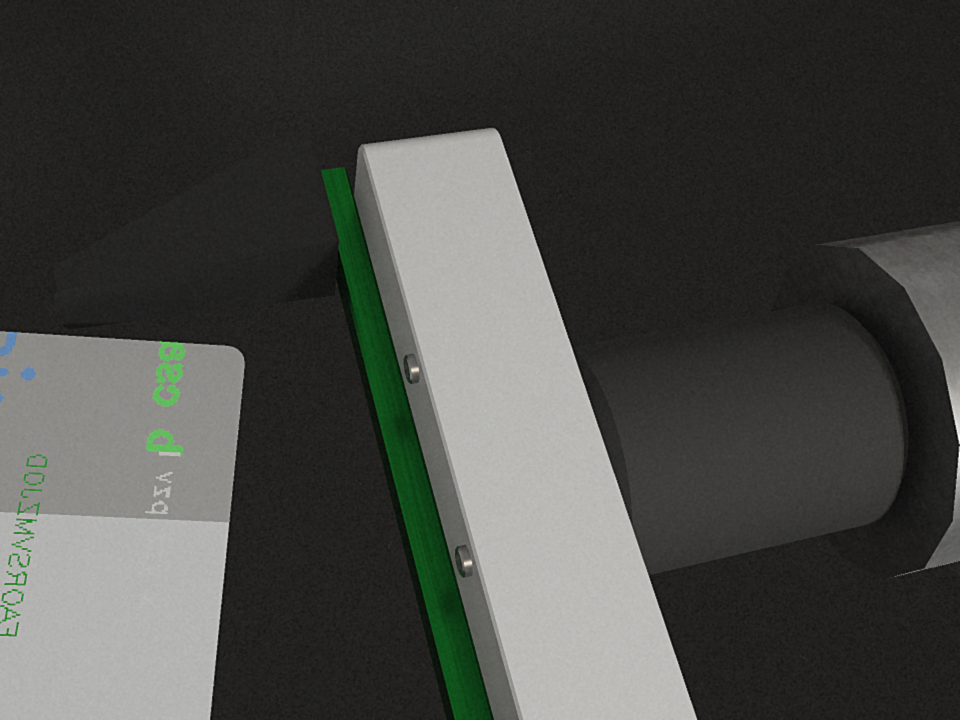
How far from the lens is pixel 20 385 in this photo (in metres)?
0.207

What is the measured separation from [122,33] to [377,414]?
1471 millimetres

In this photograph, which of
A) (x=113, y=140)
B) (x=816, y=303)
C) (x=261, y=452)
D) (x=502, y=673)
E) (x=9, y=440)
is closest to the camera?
(x=502, y=673)

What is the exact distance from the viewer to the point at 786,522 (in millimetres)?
208

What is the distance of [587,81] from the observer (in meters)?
1.504

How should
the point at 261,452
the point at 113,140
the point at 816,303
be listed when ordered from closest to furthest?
1. the point at 816,303
2. the point at 261,452
3. the point at 113,140

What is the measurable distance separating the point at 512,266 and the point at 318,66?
4.506 ft

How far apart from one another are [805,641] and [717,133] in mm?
624

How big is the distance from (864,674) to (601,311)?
0.462 meters

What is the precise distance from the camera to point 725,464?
199 millimetres

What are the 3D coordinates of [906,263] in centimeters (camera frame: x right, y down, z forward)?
(7.5, -1.7, 21.2)

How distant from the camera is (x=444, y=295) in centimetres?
20.2

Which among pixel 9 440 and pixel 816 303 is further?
pixel 816 303

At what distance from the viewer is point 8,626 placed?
18.8 cm

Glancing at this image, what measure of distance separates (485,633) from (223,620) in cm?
103.2

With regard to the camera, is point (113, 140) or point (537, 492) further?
point (113, 140)

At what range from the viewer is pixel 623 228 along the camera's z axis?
139.2 centimetres

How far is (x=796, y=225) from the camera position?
1.393 metres

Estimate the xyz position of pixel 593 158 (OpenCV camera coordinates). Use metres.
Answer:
(0.135, -0.240, 1.443)

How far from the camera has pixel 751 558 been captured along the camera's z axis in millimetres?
1192

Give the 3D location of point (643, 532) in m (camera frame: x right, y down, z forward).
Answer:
(0.027, 0.028, 0.198)

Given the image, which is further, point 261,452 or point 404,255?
point 261,452

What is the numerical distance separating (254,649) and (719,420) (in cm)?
101.8
